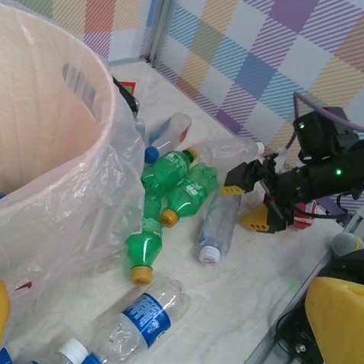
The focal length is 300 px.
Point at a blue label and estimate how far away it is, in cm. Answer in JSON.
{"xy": [142, 317], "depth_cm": 36.5}
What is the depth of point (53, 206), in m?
0.157
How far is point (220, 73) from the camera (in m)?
0.830
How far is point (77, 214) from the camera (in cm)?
17.4
